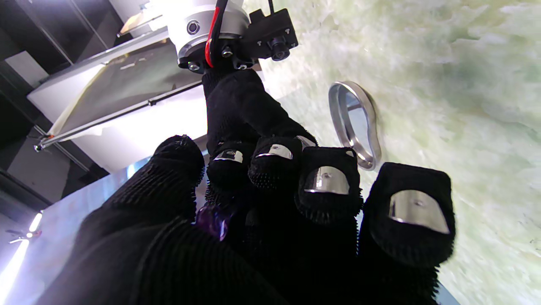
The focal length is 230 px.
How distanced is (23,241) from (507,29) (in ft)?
6.456

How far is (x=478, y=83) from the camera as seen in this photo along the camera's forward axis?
21.8 centimetres

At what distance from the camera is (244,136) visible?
18.8 cm

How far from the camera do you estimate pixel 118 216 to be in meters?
0.065

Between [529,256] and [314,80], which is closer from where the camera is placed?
[529,256]

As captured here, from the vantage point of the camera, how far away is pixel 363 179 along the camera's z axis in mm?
552

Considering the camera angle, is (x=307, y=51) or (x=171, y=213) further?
(x=307, y=51)

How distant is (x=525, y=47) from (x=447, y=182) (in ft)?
0.663

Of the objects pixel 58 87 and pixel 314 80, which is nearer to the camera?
pixel 314 80

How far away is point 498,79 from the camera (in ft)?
0.657

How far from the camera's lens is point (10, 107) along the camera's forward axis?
250.9 centimetres

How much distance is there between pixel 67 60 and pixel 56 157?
5.297 feet

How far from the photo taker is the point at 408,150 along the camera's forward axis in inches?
13.79

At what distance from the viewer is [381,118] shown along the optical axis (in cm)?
37.7

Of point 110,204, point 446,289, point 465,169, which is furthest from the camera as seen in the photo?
point 446,289

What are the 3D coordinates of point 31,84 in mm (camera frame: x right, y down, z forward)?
(-2928, -827, 2802)

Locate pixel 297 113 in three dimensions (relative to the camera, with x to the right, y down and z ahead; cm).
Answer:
(9.8, -12.9, 77.4)

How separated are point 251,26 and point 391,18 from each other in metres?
0.179

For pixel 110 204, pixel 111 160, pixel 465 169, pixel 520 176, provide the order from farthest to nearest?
pixel 111 160, pixel 465 169, pixel 520 176, pixel 110 204

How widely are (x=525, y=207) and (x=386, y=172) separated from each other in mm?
274

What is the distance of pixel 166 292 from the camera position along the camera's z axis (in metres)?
0.047

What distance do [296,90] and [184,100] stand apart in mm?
1658

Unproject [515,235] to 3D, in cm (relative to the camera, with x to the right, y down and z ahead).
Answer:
(27.4, 9.3, 25.0)
